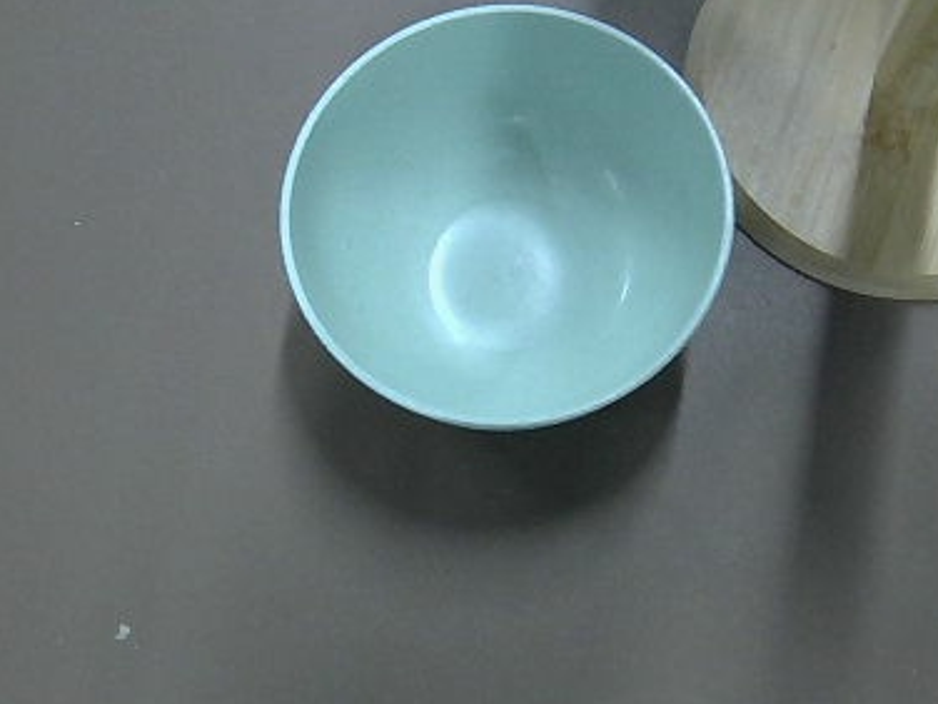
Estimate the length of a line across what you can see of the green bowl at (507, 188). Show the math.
Physical span ≈ 13.2 cm
Edge pixels: (280, 217), (732, 217)
Span in pixels = 732 − 280 = 452 px
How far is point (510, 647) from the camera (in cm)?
37.0
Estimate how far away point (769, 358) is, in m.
0.382
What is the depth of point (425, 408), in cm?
33.1
